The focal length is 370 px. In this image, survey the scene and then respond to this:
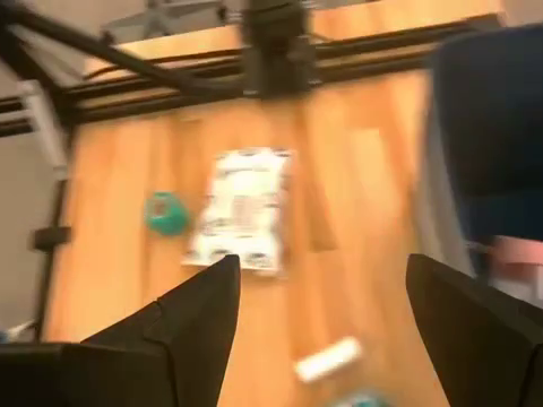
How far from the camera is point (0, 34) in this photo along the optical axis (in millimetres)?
487

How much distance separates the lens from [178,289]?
8.2 centimetres

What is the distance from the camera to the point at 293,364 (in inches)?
17.13

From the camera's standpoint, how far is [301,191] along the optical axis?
0.533 m

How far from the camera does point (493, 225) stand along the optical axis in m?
0.465

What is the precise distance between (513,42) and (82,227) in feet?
1.879

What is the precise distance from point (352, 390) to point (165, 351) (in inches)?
16.48

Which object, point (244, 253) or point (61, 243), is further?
point (61, 243)

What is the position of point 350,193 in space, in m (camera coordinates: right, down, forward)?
(0.113, -0.014, 0.521)

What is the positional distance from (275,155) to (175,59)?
0.315 meters

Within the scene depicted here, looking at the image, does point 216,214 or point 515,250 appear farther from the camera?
point 216,214

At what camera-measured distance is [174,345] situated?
6.1cm

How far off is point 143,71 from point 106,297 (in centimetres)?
33.1

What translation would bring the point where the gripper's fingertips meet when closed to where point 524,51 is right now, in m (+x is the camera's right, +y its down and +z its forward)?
(0.195, -0.146, 0.186)

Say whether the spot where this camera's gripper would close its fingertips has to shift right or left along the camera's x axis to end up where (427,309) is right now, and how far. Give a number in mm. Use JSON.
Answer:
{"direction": "right", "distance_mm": 24}

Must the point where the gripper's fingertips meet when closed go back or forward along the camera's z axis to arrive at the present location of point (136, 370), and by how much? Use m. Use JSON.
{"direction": "back", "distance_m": 0.059}

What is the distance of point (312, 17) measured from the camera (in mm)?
681

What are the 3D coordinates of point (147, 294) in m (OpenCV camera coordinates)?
(-0.165, 0.122, 0.498)

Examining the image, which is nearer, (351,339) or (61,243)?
(351,339)

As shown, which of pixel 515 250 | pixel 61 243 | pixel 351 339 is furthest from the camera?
pixel 61 243

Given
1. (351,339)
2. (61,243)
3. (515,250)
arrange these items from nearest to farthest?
(515,250), (351,339), (61,243)

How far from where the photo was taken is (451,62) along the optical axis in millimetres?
299

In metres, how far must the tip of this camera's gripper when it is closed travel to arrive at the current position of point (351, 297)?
0.374

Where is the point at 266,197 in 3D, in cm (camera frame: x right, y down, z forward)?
(-0.6, -0.8, 47.8)

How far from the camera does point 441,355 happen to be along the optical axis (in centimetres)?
8.6

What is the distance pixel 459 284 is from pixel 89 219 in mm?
574

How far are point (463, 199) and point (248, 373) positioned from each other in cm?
35.8
